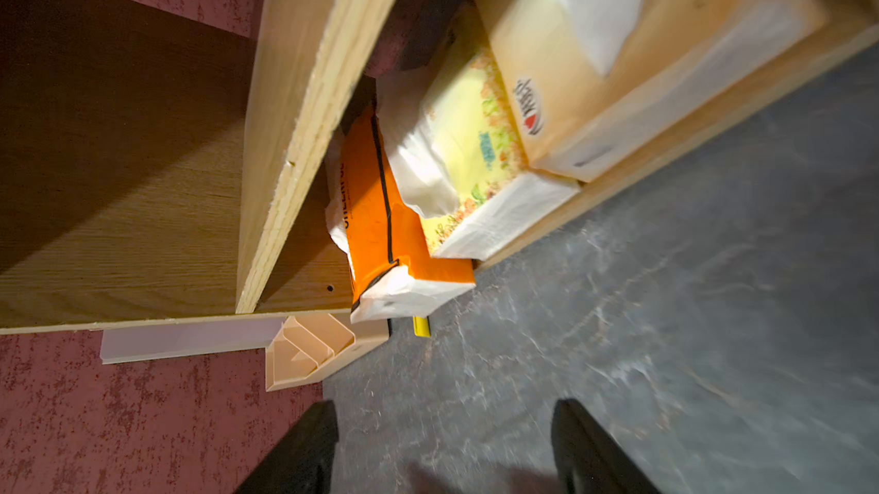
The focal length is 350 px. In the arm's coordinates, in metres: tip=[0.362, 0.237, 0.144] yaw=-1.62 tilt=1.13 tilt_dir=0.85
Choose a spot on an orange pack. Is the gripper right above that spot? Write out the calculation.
Orange pack: at (405, 283)
Going straight down, the gripper lands at: (684, 364)
Error right in the picture ≈ -0.128 m
Error up in the picture ≈ 0.033 m
Picture right, in the arm's axes = (cos(yaw), sin(yaw)) = (cos(-1.62), sin(-1.62)) = (-0.049, -0.999)
Picture up, in the arm's axes = (-sin(yaw), cos(yaw)) = (0.999, -0.049)
Move = error right × picture right + error up × picture up = -0.128 × (-0.049, -0.999) + 0.033 × (0.999, -0.049) = (0.039, 0.126) m
Target = tip + move = (0.362, 0.237) + (0.039, 0.126) = (0.401, 0.363) m
Length of the move = √(0.039² + 0.126²) = 0.132 m
Lined up (within 0.02 m)? 0.132 ≥ 0.02, so no
